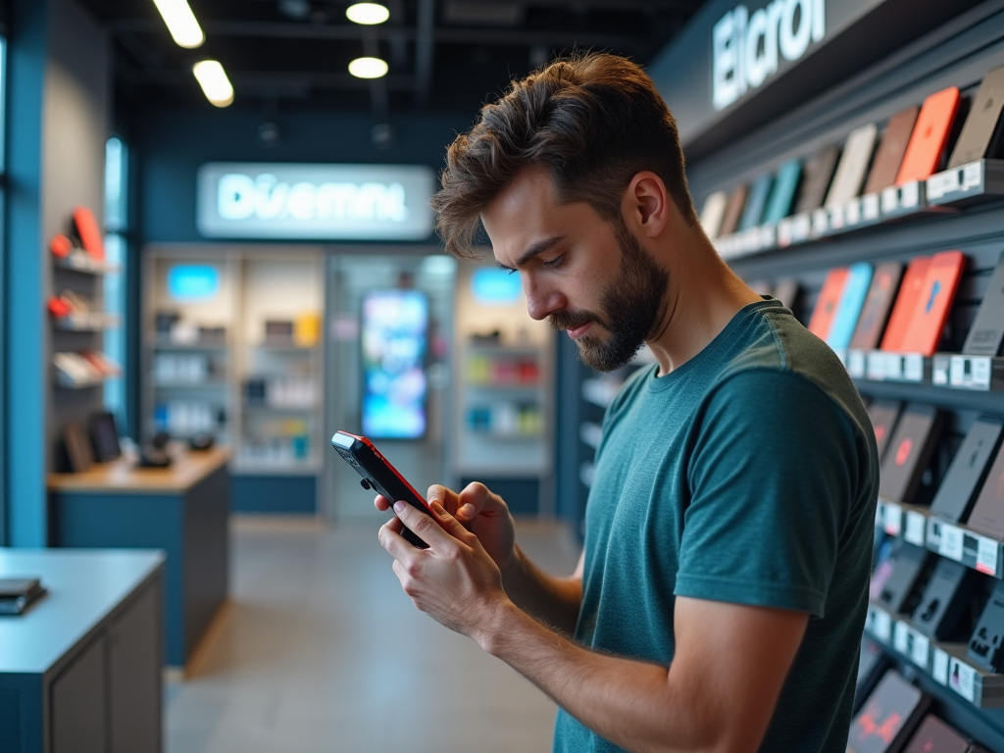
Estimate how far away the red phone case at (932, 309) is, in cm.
244.1
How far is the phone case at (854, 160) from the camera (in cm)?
292.6
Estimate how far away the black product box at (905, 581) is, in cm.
250.6
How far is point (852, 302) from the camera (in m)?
2.910
